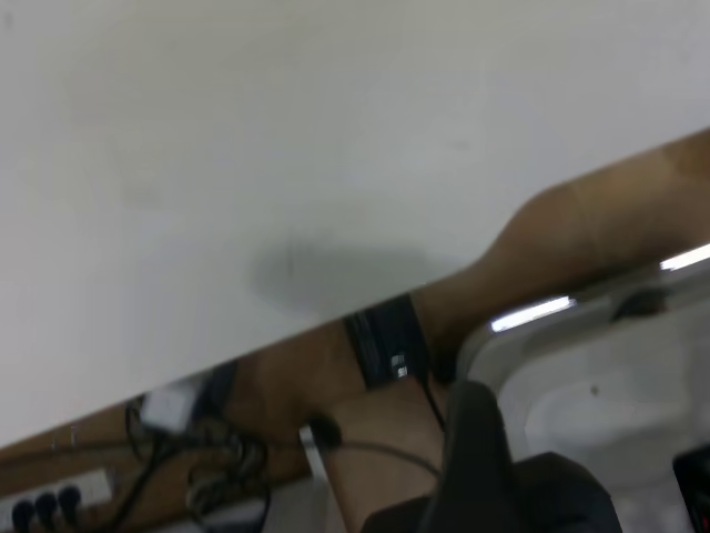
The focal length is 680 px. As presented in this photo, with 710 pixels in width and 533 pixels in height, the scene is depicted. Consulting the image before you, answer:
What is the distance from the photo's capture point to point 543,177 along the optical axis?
0.368 meters

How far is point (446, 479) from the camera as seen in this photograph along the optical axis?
3.68 inches

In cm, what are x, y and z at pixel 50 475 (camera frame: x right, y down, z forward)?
(-53.4, 34.5, 117.6)

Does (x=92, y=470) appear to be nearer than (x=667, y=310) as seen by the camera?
No

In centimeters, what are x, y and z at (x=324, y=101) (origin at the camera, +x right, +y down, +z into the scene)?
(-2.0, -9.3, 36.4)

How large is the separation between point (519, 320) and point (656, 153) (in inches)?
18.97

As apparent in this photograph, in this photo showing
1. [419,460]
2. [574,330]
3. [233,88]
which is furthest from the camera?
[574,330]

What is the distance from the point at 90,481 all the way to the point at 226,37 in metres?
1.027

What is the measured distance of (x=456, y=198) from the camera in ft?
1.208

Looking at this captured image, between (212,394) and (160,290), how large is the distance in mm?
834

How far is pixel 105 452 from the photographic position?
3.849ft

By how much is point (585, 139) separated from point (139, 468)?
3.396 ft

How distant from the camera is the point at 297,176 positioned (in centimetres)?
36.7

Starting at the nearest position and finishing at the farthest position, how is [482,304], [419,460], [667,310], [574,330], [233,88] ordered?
1. [419,460]
2. [233,88]
3. [667,310]
4. [574,330]
5. [482,304]

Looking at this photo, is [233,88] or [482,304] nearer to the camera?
[233,88]

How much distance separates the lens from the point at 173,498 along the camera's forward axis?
1.183 m

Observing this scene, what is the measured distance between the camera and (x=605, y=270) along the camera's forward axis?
1173mm

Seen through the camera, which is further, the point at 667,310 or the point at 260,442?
the point at 260,442

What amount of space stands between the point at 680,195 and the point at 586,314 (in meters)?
0.471

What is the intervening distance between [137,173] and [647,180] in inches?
39.54

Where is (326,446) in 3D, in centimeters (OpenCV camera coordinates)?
(-6.2, 29.9, 118.1)

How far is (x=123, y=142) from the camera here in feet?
1.194

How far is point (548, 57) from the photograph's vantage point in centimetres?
36.4
